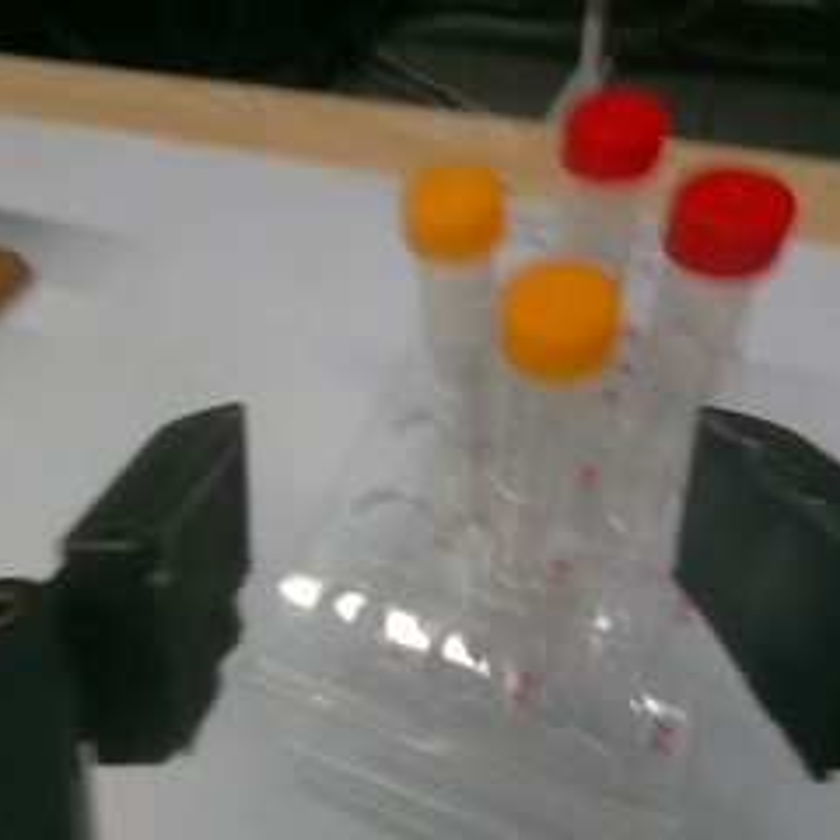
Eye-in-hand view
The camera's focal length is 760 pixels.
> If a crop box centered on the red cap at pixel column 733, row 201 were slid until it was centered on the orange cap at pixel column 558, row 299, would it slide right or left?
left
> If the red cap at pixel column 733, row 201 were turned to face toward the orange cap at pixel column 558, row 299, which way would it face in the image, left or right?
left
